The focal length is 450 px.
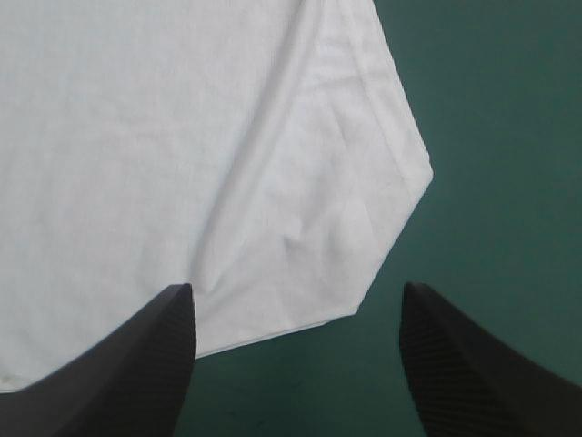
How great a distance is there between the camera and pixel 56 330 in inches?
11.81

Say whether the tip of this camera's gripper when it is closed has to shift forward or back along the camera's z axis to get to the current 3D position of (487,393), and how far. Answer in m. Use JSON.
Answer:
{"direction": "back", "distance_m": 0.050}

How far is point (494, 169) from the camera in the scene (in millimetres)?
322

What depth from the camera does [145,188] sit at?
31.5 cm

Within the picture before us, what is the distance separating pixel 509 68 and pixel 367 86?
105mm

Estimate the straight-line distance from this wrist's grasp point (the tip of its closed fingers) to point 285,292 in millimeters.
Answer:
188

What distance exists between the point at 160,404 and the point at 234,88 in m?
0.261

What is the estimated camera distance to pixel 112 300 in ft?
0.997

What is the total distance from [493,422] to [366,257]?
9.53 inches

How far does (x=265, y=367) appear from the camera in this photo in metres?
0.301

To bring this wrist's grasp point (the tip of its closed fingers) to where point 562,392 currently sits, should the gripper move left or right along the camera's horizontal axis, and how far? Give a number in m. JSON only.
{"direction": "right", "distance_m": 0.041}

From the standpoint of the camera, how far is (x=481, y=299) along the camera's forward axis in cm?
31.0

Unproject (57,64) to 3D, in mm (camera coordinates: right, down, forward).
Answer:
(-166, -95, 325)

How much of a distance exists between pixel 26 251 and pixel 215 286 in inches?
5.07

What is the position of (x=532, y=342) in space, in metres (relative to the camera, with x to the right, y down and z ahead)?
(0.164, 0.098, 0.307)

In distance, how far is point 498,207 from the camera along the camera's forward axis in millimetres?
319

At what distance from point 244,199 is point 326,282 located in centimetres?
8.1

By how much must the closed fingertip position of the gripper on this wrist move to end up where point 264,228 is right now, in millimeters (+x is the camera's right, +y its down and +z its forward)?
(-19, -11, 191)

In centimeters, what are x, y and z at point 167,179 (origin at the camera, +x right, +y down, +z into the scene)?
(-8.6, -1.2, 31.6)

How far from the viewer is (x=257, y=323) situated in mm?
304

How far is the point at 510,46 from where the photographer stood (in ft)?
1.100

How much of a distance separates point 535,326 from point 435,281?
2.87 inches
